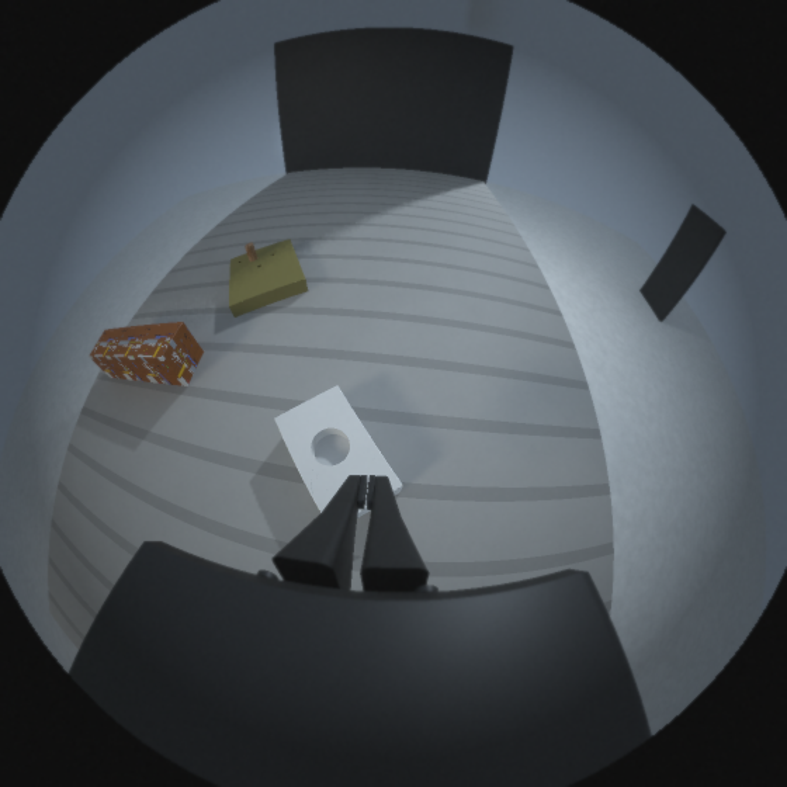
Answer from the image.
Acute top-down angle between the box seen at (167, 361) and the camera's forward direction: 89°
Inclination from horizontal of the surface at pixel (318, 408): 0°
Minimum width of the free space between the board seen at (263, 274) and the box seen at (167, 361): 2.2 in
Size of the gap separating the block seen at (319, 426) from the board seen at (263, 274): 6.2 in
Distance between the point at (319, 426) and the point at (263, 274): 8.9 in
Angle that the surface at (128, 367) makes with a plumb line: 0°
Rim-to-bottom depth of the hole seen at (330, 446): 0.5 in
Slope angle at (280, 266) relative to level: 0°
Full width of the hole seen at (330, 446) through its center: 1.0 in
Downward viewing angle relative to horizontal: 60°
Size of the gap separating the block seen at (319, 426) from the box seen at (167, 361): 5.1 in
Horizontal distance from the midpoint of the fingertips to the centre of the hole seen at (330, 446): 1.7 in
